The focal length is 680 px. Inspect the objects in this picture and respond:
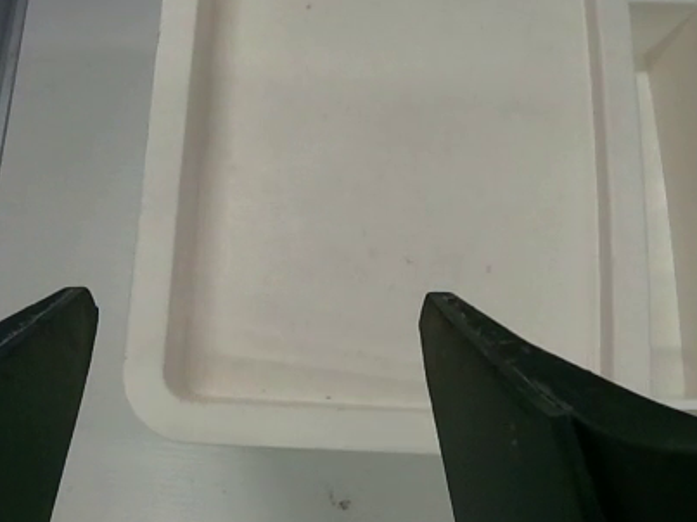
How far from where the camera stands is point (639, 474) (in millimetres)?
63

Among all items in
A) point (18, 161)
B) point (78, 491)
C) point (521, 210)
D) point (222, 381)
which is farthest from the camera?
point (18, 161)

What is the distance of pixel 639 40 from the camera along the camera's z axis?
17.81 inches

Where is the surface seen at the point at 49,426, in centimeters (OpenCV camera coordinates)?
(-5.4, 3.0, 11.9)

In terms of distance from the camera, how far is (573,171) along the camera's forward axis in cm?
28.6

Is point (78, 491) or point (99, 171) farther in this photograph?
point (99, 171)

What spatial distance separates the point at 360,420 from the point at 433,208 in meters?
0.092

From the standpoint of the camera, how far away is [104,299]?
499 mm

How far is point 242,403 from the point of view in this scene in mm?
232

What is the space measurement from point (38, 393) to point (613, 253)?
22.4cm

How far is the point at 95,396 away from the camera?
48.5 cm

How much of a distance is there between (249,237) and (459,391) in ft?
0.537

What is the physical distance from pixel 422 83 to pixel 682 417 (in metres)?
0.227

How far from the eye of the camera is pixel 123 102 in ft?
1.736

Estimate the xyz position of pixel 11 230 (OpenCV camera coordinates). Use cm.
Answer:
(-26.4, -2.3, 50.4)

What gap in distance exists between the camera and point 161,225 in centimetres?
23.7

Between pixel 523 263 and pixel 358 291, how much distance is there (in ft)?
0.218

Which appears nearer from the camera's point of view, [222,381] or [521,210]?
[222,381]

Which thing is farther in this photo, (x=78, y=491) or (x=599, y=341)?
(x=78, y=491)

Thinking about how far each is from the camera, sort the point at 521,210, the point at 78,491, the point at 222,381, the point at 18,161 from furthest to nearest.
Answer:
the point at 18,161 → the point at 78,491 → the point at 521,210 → the point at 222,381

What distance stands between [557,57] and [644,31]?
18.6 cm

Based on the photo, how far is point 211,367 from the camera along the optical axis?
0.846ft

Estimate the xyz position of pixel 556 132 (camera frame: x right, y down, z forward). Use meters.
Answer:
(0.086, -0.054, 0.289)
